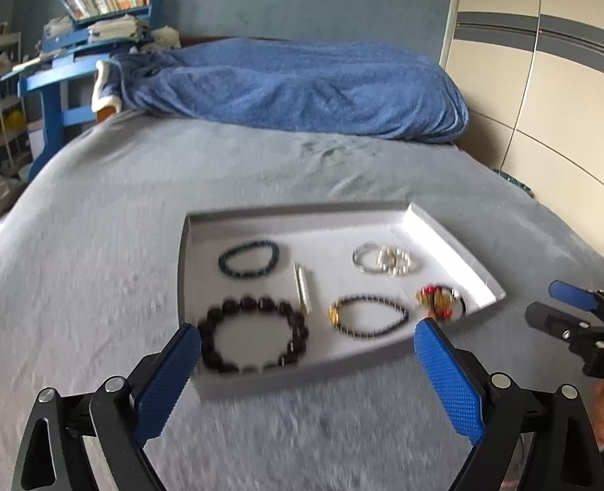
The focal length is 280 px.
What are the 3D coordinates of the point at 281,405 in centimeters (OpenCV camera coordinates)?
(-1.4, 10.7, 16.6)

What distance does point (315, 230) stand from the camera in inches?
13.34

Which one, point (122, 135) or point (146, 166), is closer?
point (146, 166)

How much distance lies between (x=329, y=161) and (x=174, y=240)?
385 millimetres

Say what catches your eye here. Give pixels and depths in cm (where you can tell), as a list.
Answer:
- small teal-black bracelet (249, 258)
- large dark bead bracelet (254, 333)
- silver bar (301, 286): 26.0 cm
- wardrobe (558, 84)
- gold clasp (334, 315): 23.1 cm
- blue blanket (290, 89): 82.6 cm

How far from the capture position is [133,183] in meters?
0.398

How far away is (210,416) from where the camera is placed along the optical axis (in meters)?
0.151

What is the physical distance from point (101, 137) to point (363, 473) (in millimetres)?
759

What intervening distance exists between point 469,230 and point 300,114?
2.171ft

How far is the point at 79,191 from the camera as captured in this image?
346 millimetres

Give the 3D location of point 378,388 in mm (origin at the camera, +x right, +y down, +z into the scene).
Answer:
(56, 106, 183)

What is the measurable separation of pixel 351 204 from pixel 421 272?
0.389ft

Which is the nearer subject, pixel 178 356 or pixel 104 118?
pixel 178 356

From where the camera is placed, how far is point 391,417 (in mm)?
163

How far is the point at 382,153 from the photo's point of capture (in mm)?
711

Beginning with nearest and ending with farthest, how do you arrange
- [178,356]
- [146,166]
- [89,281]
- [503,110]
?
[178,356], [89,281], [146,166], [503,110]

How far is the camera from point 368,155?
26.00 inches

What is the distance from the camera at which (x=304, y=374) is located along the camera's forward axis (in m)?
0.164
